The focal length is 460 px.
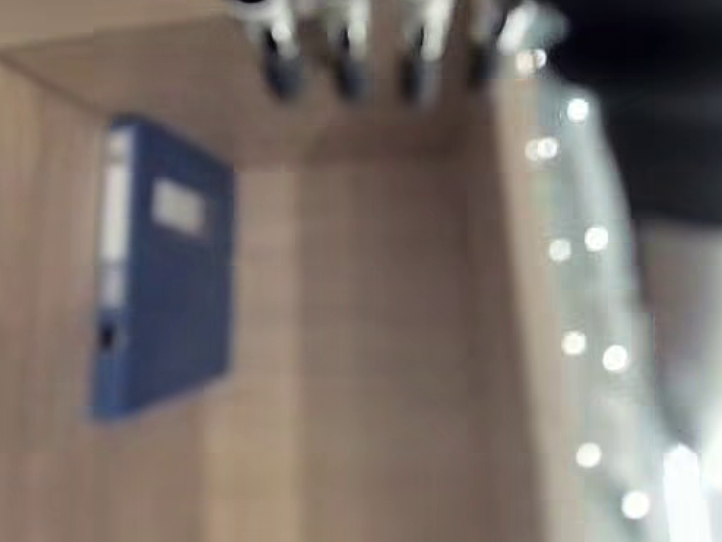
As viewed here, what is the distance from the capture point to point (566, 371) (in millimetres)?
143

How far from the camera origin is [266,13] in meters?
0.119

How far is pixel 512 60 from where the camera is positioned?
150mm

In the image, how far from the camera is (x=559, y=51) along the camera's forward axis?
0.436 feet

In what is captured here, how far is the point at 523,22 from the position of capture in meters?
0.128

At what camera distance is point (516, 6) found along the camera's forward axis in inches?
4.86
